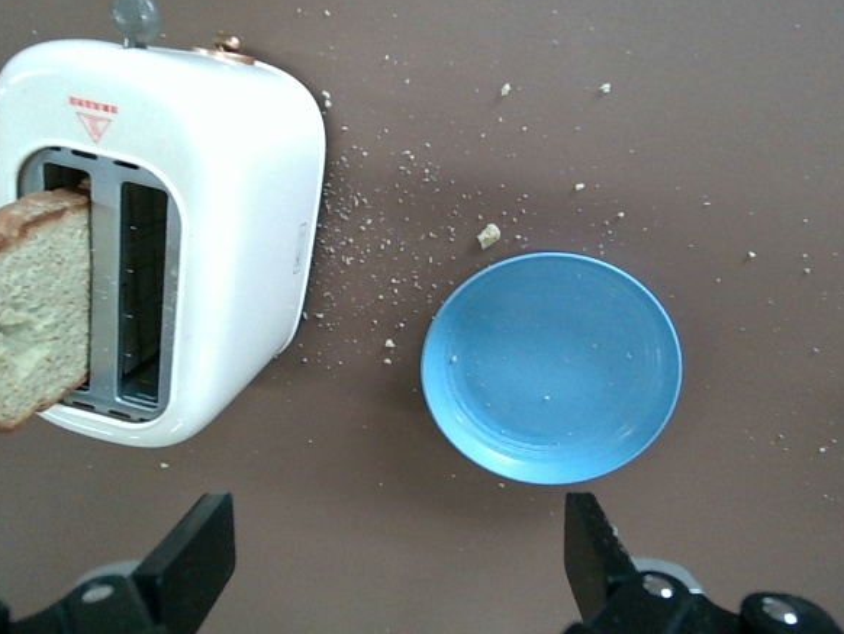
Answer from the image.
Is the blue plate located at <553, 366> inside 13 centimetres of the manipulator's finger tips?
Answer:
No
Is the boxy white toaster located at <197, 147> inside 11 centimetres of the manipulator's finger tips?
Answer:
No
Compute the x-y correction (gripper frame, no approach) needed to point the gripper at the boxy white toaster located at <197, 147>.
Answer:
Left by 10.4 centimetres, up by 12.2 centimetres
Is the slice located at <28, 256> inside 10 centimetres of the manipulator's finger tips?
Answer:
No
